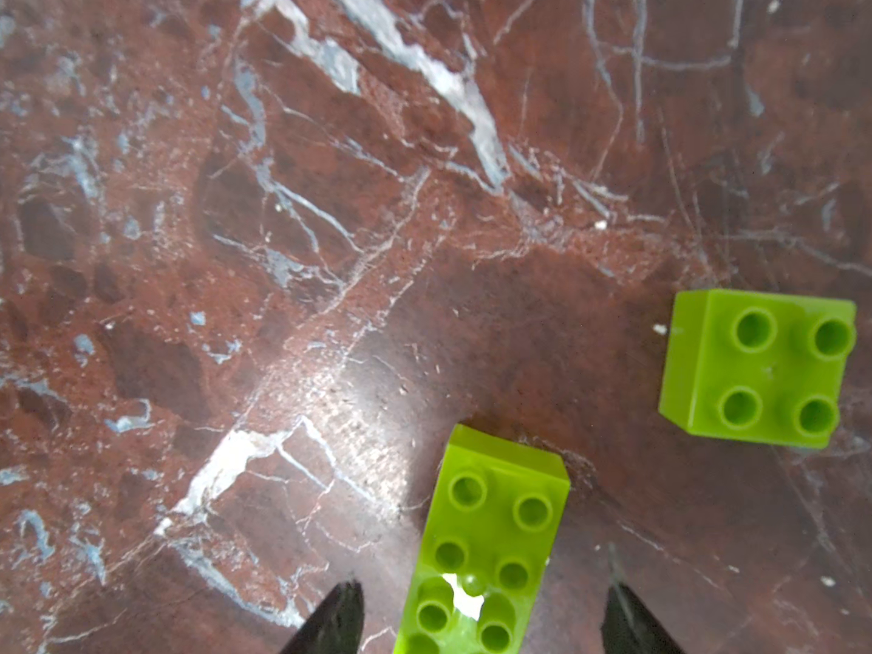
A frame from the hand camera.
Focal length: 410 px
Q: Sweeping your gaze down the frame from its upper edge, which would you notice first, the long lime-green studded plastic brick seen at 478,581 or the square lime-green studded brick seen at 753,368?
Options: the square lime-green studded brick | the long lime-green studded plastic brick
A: the square lime-green studded brick
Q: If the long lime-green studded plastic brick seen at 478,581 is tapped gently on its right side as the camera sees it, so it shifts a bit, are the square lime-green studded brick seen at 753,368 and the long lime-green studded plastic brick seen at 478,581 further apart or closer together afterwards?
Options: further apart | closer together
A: further apart
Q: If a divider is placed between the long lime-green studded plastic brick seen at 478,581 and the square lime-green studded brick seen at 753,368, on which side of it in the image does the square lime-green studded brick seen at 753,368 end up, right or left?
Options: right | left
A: right
